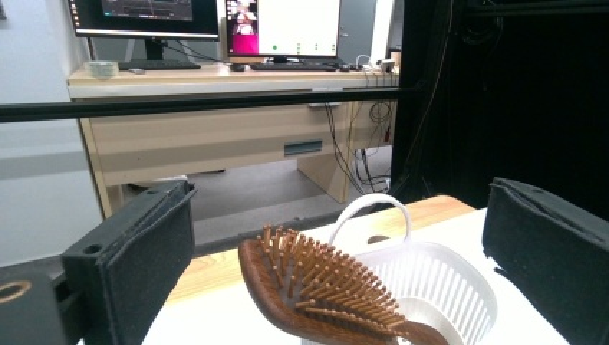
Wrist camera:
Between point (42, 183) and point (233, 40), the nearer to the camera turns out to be point (42, 183).
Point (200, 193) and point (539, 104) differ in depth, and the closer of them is point (539, 104).
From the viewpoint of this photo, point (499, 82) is 129.7 centimetres away.
